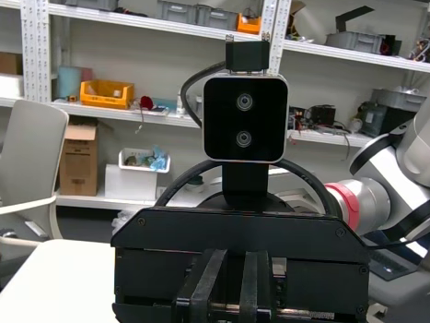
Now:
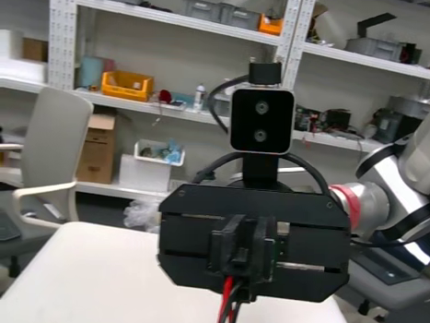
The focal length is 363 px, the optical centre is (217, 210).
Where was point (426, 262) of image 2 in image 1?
[423, 255]
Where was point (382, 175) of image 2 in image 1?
[379, 170]
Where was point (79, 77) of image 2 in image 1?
[57, 88]
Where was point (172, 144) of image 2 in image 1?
[157, 151]
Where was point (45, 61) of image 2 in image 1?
[20, 74]
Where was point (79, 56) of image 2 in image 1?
[55, 67]
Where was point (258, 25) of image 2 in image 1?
[236, 25]
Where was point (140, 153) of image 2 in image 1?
[125, 162]
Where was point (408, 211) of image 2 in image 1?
[411, 208]
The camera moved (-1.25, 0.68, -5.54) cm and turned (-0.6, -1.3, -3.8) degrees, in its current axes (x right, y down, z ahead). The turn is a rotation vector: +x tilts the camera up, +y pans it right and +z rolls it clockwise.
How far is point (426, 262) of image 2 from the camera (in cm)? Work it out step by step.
Match in image 1: (423, 255)
Lens distortion: small
Without the rotation = (423, 255) rotated by (0.6, 1.3, 3.8) degrees = (430, 266)
Shift in x = 430 - 426 = 4 px, too small to triangulate
Depth ≈ 162.1 cm
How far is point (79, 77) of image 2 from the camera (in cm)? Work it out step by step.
Match in image 1: (57, 88)
Lens distortion: small
Without the rotation = (57, 88) rotated by (0.6, 1.3, 3.8) degrees = (75, 75)
Shift in x = 75 - 79 = -4 px, too small to triangulate
Depth ≈ 248.1 cm
